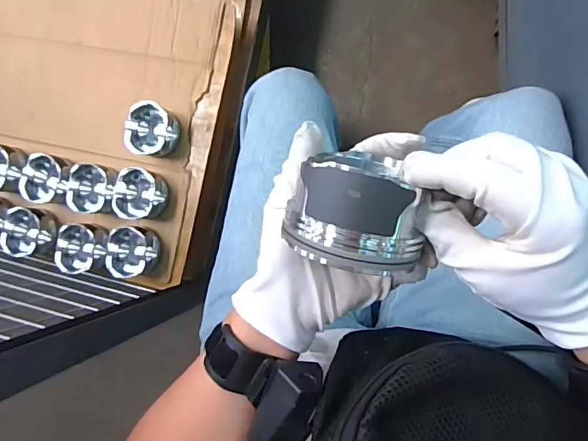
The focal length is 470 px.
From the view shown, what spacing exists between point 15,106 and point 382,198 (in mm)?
895

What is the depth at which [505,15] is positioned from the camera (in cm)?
76.9

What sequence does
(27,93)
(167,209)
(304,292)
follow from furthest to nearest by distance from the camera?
1. (27,93)
2. (167,209)
3. (304,292)

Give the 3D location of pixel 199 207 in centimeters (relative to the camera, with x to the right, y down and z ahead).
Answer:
(-16.5, -2.2, 82.3)

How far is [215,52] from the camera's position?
80.7 cm

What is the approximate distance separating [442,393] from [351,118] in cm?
82.4

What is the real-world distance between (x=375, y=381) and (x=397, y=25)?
0.931 m

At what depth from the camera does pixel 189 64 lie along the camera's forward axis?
2.696 feet

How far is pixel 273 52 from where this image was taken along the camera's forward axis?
1.042 meters

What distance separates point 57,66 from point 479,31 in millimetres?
834

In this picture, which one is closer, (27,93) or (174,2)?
(174,2)

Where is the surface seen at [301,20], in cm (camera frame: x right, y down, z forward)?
(1.6, -43.5, 102.6)

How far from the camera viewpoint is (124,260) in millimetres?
799

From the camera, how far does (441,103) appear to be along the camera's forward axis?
3.288 ft

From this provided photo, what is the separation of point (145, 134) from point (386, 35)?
57.0cm

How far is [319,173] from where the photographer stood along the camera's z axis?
0.252 m

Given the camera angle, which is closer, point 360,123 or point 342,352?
point 342,352

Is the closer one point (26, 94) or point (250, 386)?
point (250, 386)

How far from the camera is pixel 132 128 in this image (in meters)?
0.780

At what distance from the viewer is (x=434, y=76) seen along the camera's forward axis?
3.297 feet

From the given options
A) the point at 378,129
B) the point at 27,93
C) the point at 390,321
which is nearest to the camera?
the point at 390,321

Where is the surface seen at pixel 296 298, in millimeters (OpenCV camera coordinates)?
(2, 52, 315)

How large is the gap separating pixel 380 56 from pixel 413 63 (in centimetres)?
7.2
